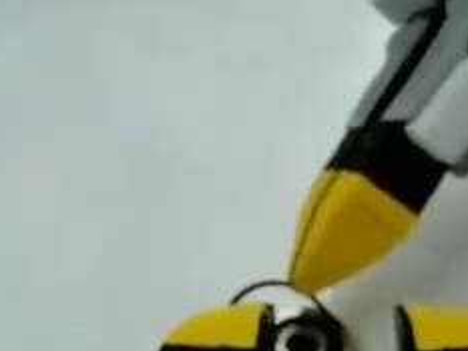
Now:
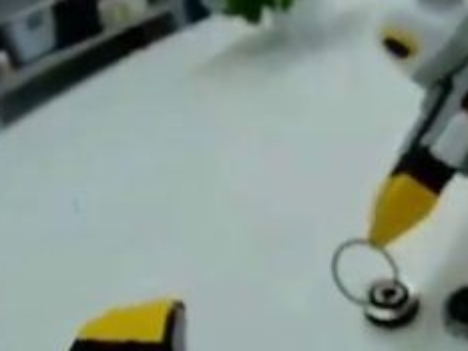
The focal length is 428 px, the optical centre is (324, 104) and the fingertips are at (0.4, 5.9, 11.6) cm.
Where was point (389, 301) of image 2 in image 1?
out of view
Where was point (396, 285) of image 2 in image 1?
[318, 331]
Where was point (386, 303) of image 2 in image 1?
out of view
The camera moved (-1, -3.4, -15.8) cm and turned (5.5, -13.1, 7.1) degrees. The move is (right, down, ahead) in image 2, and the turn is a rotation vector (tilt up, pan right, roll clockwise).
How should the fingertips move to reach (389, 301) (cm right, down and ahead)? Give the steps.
In image 1: out of view, so can't triangulate
Depth ≈ 28.4 cm
Right of the camera ≈ 4.7 cm
Down from the camera ≈ 14.2 cm
From the fingertips = (right, down, depth) - fingertips = (4.7, 14.2, 28.4) - (0.4, 5.9, 11.6) = (4.3, 8.3, 16.8) cm
Is that point where the fingertips would close? no
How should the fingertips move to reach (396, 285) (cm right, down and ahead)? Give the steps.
In image 1: (318, 331)
Lens distortion: large, but it mostly cancels out here
Corrected for the turn = (318, 331) rotated by (-5.5, 13.1, -7.1) degrees = (454, 388)
Shift in y = 388 - 285 = 103 px
Pixels from centre = 388 - 104 = 284 px
Depth = (focal length × move down - pixels from centre × move ahead) / shift = (428 × (-3.4) - 284 × (-15.8)) / 103 = (-1455.2 - (-4487.2)) / 103 = 3032 / 103 = 29.4 cm
Right of the camera ≈ 5.3 cm
Down from the camera ≈ 13.4 cm
From the fingertips = (right, down, depth) - fingertips = (5.3, 13.4, 29.4) - (0.4, 5.9, 11.6) = (4.9, 7.5, 17.8) cm
Is that point where the fingertips would close? no
